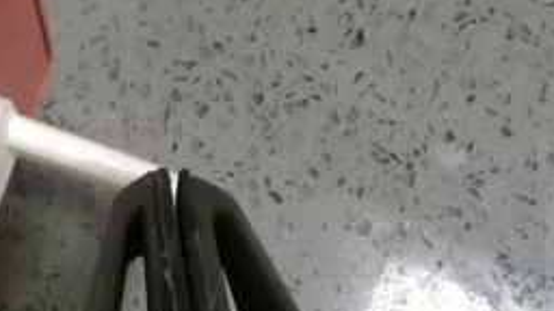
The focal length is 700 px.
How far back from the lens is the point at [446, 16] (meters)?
approximately 0.21 m
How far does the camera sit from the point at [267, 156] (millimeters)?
approximately 191 mm
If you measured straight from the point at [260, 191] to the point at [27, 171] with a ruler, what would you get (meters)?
approximately 0.06 m
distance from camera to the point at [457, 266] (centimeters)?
approximately 20 cm
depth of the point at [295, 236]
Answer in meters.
approximately 0.19 m
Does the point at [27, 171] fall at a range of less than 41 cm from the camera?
yep
